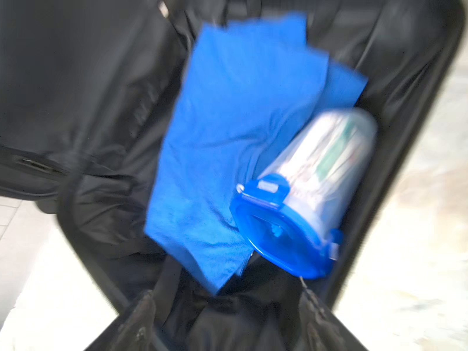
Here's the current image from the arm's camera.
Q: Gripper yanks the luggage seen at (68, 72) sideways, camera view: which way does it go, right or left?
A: Right.
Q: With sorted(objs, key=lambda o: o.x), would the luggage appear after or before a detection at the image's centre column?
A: Before.
